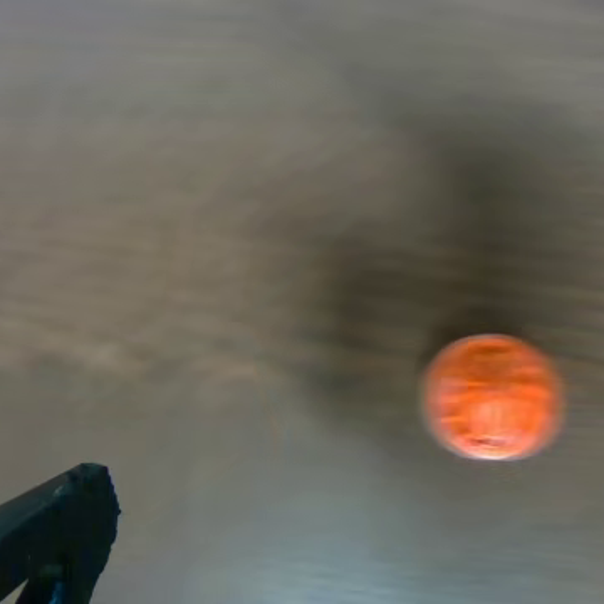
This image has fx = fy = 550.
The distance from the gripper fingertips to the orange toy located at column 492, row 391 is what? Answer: ~13.9 cm
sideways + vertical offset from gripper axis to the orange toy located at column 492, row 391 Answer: right: 5.3 cm; down: 5.9 cm
